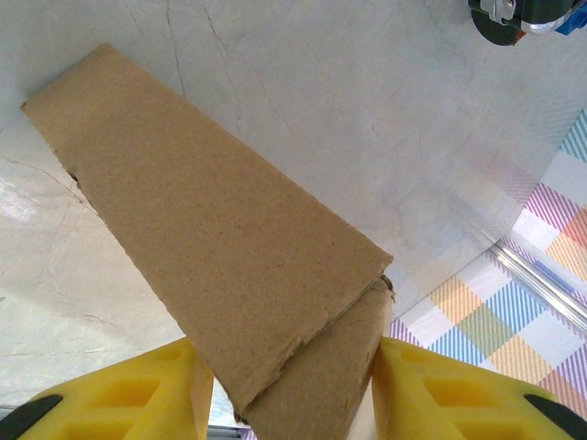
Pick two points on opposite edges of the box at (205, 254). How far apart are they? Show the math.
True span ≈ 4.1 cm
Opposite edges: (153, 291), (301, 188)
Span in pixels = √((301 − 153)² + (291 − 188)²) = 180 px
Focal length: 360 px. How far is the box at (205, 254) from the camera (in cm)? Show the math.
Distance from the camera = focal length × true span ÷ span in pixels = 360 × 4.1 ÷ 180 = 8.2 cm
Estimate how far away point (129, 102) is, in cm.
11.5
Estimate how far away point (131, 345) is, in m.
0.287
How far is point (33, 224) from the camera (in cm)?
17.1
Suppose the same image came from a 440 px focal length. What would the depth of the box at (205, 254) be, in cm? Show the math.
Distance from the camera = focal length × true span ÷ span in pixels = 440 × 4.1 ÷ 180 = 10.0 cm
